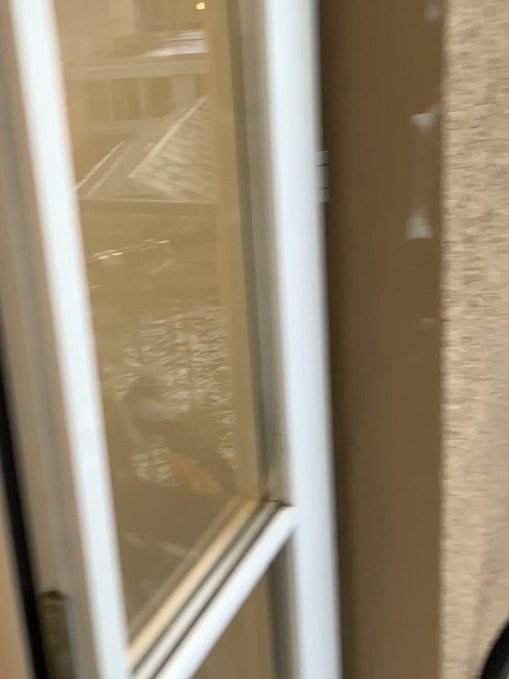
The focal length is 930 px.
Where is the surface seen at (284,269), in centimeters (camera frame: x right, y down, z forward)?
(4, -8, 106)

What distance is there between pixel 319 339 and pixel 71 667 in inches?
20.7

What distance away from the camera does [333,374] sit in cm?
125

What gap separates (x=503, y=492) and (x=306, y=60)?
1.02 m

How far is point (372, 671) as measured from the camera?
1.43m

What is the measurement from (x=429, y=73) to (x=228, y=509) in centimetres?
74

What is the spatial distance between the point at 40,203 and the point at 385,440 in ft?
2.44

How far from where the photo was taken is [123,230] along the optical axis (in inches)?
56.7

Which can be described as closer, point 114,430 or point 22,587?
point 22,587

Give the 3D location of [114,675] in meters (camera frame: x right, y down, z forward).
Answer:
(-0.12, 0.28, 0.81)

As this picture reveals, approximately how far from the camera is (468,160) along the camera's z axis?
3.87ft

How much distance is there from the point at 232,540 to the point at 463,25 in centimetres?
66

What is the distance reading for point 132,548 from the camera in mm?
1656

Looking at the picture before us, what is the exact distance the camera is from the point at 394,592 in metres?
1.36

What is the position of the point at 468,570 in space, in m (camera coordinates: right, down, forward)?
(0.32, 0.34, 1.44)

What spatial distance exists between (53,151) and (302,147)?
464 mm

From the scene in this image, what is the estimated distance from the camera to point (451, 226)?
1.13 meters

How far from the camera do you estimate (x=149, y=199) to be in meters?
1.38

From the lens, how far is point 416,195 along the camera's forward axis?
3.65 ft
